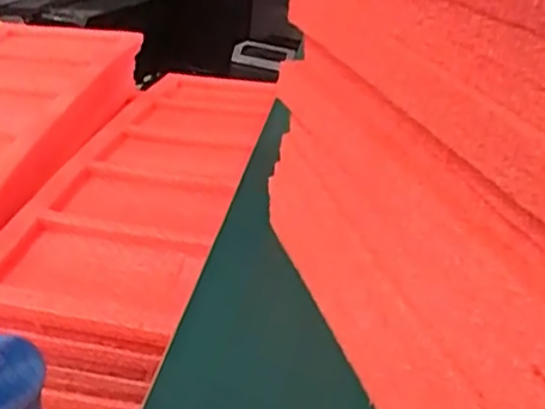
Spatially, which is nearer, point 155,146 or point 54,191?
point 54,191

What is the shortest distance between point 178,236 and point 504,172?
38.1 centimetres

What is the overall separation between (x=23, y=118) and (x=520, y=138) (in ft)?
1.931

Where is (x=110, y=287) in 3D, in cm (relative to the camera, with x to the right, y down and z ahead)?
(-12.8, 6.6, 53.4)

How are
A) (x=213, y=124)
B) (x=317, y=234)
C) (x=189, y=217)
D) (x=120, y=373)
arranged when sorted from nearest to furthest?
1. (x=317, y=234)
2. (x=120, y=373)
3. (x=189, y=217)
4. (x=213, y=124)

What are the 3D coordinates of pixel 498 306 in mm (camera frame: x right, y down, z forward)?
(81, 37, 249)

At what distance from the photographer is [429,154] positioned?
306mm

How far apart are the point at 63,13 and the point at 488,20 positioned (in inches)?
93.04

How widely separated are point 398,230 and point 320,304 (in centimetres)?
12.1

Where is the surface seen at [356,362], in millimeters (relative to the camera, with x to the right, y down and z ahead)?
(46, 86, 373)

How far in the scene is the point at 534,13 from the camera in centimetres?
20.9

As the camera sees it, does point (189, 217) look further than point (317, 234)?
Yes

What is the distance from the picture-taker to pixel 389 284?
0.324m

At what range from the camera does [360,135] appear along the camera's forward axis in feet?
1.202

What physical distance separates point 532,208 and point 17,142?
1.844 ft

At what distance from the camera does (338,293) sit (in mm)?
392

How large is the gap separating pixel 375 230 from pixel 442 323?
0.239 ft

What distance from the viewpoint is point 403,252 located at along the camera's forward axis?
31.0cm

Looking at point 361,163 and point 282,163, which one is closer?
point 361,163

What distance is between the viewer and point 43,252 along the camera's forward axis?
55.7cm

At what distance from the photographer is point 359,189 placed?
37.0cm

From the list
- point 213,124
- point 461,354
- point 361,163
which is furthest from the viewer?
point 213,124

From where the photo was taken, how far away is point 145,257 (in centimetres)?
56.8
